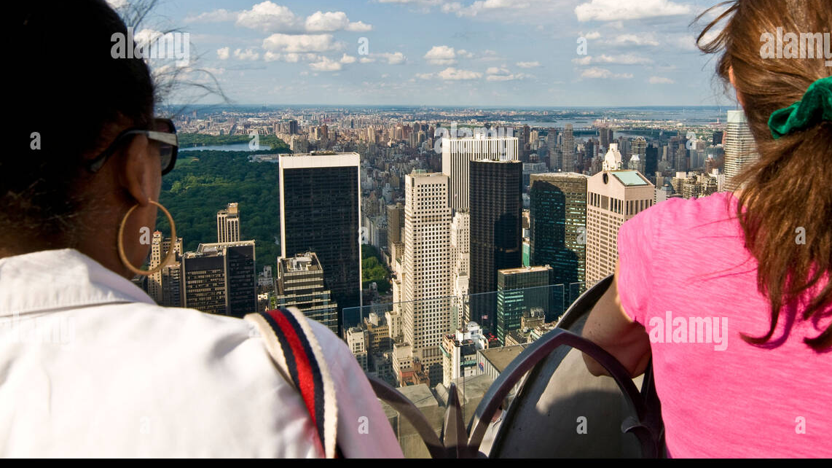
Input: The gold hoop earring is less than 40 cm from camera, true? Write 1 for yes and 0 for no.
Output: 0
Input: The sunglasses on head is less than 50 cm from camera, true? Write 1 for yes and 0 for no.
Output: 0
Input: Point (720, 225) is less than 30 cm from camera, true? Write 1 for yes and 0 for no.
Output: 0
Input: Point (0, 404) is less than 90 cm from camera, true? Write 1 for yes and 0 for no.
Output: 1
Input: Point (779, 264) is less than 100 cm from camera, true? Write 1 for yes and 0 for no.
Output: 1
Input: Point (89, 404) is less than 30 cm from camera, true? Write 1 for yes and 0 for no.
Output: 0
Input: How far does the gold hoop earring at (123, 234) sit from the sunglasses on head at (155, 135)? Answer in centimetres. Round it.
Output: 9 cm
